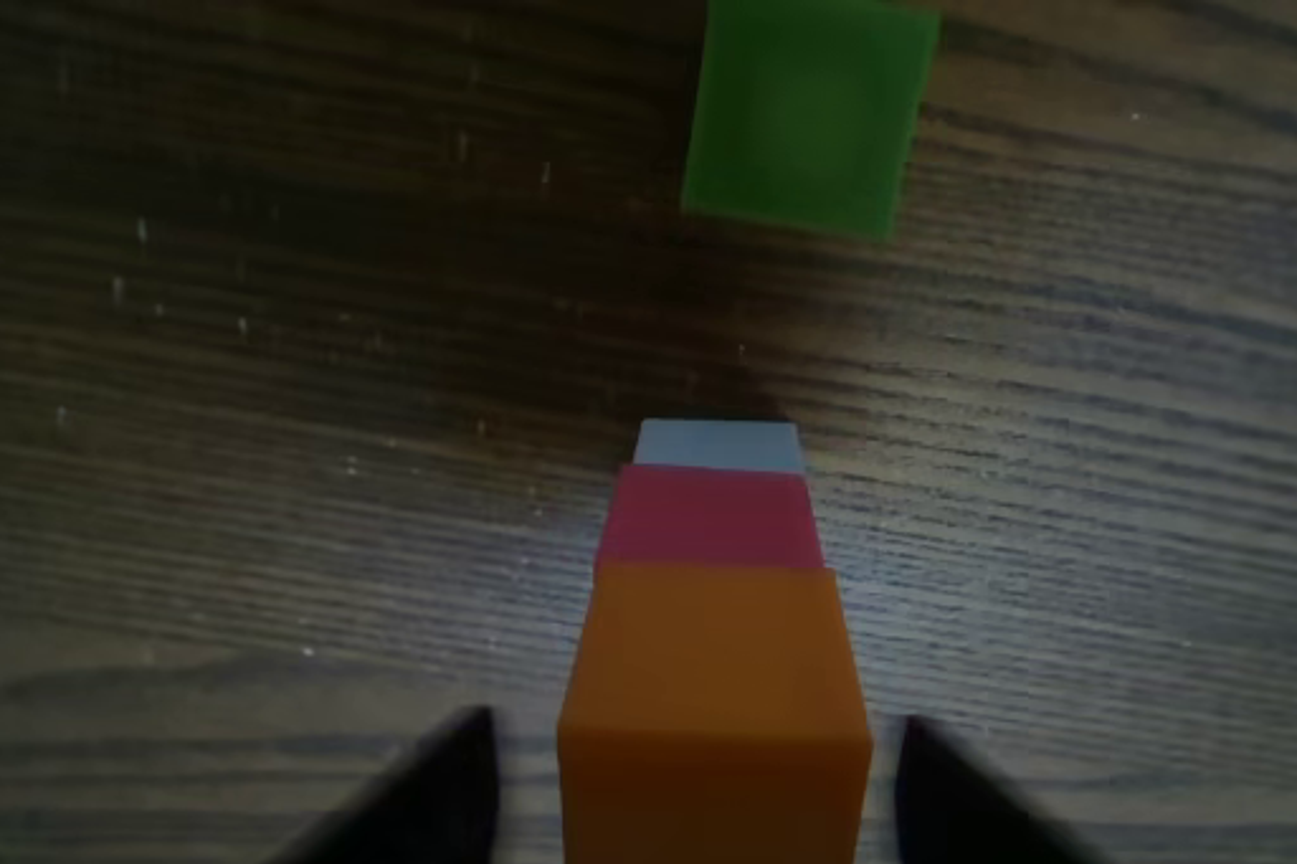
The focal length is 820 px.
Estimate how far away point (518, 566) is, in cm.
14.9
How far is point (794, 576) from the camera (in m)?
0.092
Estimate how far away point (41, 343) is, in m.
0.136
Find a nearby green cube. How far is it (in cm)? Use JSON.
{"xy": [809, 115], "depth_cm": 9.4}
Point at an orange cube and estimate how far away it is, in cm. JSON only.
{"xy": [715, 665], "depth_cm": 7.8}
